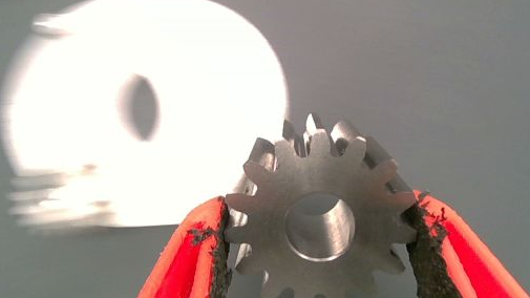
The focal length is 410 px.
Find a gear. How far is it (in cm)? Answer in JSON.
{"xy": [321, 225], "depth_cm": 9.6}
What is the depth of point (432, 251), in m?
0.077
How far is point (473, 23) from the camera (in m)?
0.241
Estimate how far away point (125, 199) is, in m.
0.237
